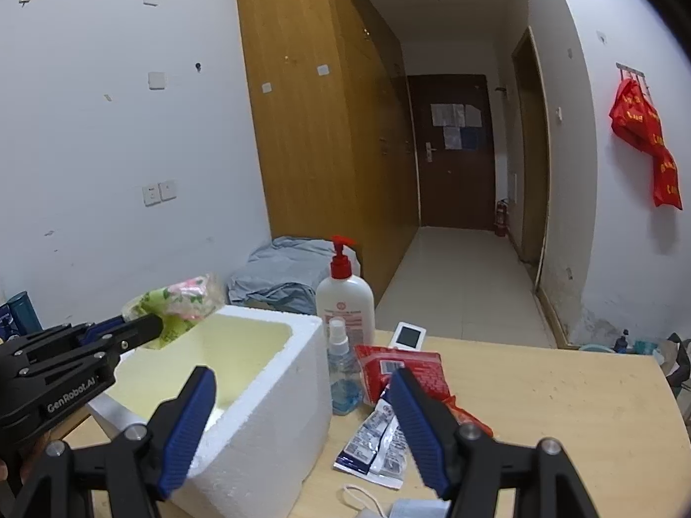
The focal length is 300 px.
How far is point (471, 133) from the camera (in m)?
2.965
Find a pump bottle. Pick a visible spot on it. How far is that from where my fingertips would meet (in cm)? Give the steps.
Where the fingertips would meet: at (304, 375), depth ≈ 12.9 cm
Pump bottle: at (345, 296), depth ≈ 38.8 cm
Forward = object depth - fingertip depth = 38.8 - 12.9 = 25.9 cm
Right of the fingertips ≈ 5.5 cm
Down from the fingertips ≈ -2.9 cm
Total distance = √(forward² + right² + down²) = √(25.9² + 5.5² + (-2.9)²) = 26.6 cm
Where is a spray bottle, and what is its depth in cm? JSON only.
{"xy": [341, 371], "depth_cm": 34.0}
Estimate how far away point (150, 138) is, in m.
1.054
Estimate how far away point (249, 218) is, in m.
1.711
